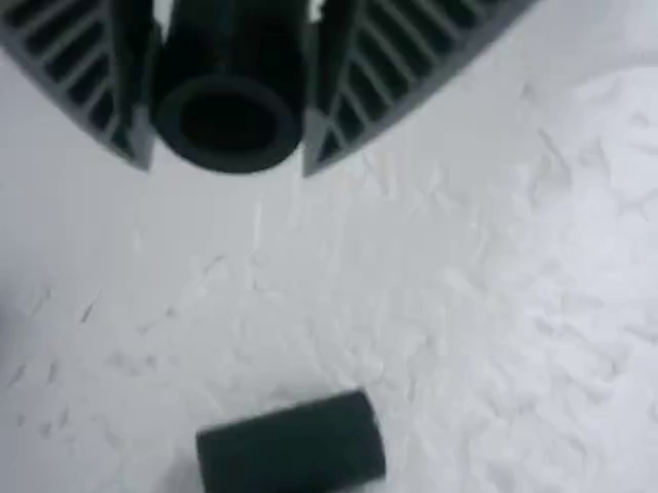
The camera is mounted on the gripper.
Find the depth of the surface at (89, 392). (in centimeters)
24.7 centimeters

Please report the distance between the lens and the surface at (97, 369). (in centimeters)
24.3 centimeters

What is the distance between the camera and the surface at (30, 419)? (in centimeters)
25.4 centimeters

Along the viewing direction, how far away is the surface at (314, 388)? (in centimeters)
24.0 centimeters

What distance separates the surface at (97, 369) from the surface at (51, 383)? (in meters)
0.027 meters

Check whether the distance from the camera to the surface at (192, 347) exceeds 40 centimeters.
No

